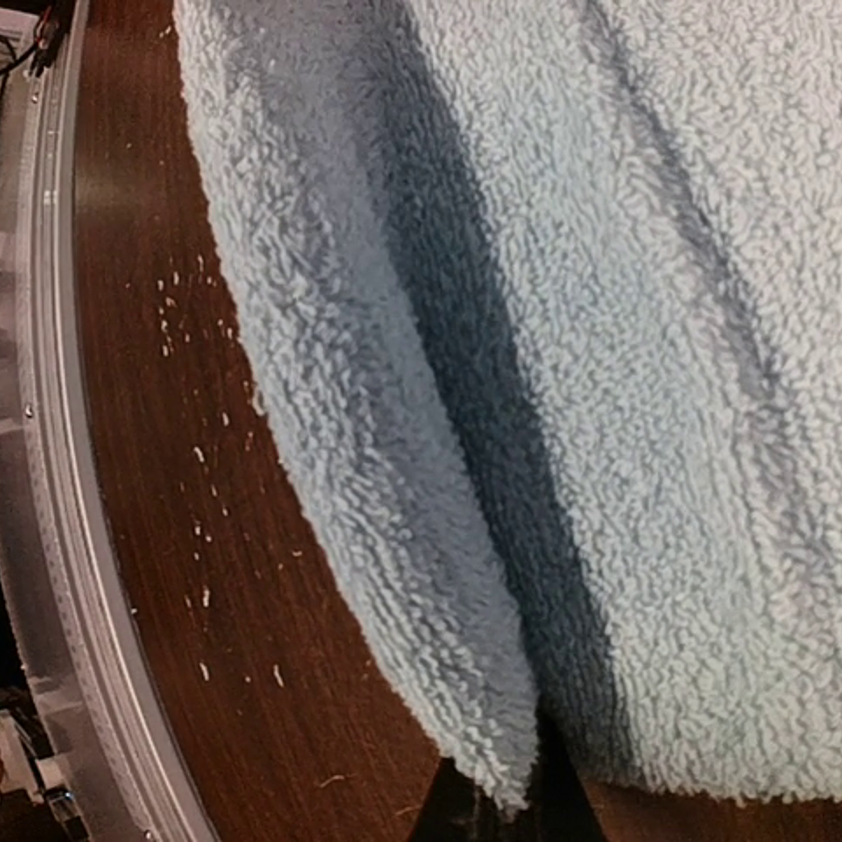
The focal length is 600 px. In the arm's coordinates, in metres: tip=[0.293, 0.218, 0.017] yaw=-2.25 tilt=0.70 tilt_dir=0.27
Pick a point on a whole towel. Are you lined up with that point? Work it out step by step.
Whole towel: pixel (642, 306)
Where the gripper would land if it went straight down: (507, 736)
Gap right in the picture ≈ 0.026 m
Gap up in the picture ≈ 0.068 m
Picture right, in the arm's axes = (cos(yaw), sin(yaw)) = (cos(-2.25), sin(-2.25)) = (-0.628, -0.778)
Picture up, in the arm's axes = (-sin(yaw), cos(yaw)) = (0.778, -0.628)
Move = gap right · picture right + gap up · picture up = 0.026 · (-0.628, -0.778) + 0.068 · (0.778, -0.628) = (0.037, -0.063) m
Target = tip + move = (0.293, 0.218) + (0.037, -0.063) = (0.330, 0.155) m
Length of the move = √(0.037² + (-0.063)²) = 0.073 m
Lined up (within 0.02 m)? 0.073 ≥ 0.02, so no
